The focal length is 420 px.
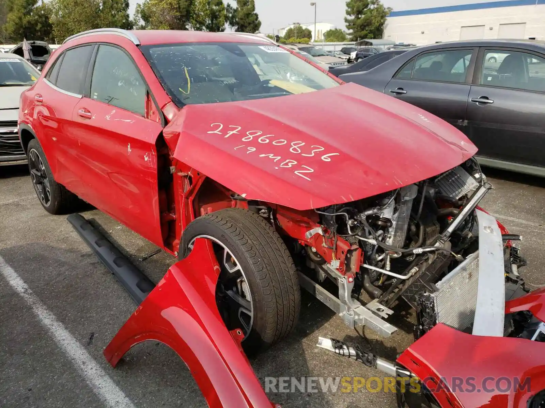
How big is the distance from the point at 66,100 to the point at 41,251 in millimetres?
1346

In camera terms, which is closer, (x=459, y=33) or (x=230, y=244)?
(x=230, y=244)

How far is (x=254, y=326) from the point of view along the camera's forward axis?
7.09 ft

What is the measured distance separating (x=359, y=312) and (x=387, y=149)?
33.8 inches

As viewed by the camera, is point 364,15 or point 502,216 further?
point 364,15

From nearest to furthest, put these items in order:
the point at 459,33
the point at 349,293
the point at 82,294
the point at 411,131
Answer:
the point at 349,293 → the point at 411,131 → the point at 82,294 → the point at 459,33

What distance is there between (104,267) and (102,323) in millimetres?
801

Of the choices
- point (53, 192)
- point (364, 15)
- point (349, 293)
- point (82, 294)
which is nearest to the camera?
point (349, 293)

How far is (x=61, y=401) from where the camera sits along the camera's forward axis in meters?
2.13

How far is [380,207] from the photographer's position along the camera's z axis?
2.12 meters

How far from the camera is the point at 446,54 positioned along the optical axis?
5234mm

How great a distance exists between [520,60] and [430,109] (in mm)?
1055

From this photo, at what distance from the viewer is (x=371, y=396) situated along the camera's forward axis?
83.4 inches

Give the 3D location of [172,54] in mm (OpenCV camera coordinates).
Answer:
(-708, -1062, 2986)

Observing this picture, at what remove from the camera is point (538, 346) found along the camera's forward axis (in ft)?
5.09

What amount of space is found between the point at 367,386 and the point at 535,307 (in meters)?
0.89

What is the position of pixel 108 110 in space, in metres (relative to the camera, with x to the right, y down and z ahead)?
(-1.18, -0.67, 3.01)

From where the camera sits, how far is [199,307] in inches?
77.5

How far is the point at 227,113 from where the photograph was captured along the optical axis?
252 centimetres

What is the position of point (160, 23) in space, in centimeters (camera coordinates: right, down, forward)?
(-1107, -1779, 4144)

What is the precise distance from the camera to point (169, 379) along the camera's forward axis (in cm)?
225

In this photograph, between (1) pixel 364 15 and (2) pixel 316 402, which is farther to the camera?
(1) pixel 364 15

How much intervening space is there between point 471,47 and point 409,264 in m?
3.73
